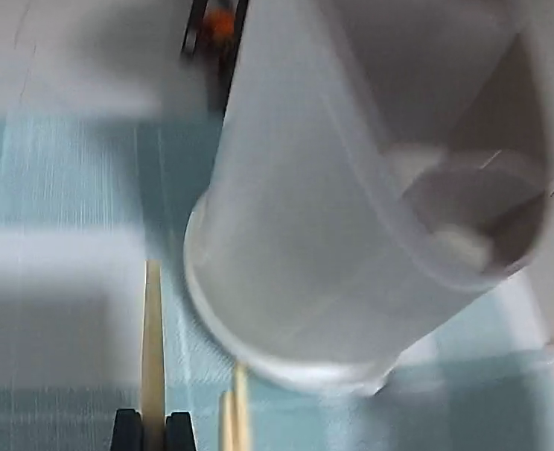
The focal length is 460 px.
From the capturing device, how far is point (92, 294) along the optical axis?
17.0cm

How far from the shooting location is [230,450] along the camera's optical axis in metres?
0.155

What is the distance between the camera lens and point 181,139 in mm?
241

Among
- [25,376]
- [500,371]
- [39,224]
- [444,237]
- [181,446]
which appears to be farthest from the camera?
[500,371]

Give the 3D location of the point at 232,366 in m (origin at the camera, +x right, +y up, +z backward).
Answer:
(-0.017, -0.055, -0.175)

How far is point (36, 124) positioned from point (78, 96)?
27.58 inches

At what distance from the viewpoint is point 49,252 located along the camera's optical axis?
0.570 feet

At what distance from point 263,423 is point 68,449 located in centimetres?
7.5

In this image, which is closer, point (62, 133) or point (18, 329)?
point (18, 329)

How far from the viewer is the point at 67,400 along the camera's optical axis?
0.141 m

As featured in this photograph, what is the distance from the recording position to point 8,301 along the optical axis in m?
0.154

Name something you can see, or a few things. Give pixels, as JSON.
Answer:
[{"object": "grey divided utensil holder", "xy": [358, 165]}, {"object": "wooden chopstick", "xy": [152, 329]}]

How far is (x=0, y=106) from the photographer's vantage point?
2.464ft

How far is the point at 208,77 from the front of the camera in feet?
3.272

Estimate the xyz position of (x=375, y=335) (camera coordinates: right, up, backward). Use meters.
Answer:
(0.036, -0.037, -0.158)

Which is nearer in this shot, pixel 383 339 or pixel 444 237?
pixel 444 237

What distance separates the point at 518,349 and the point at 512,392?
0.030 metres

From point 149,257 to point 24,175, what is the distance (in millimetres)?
74
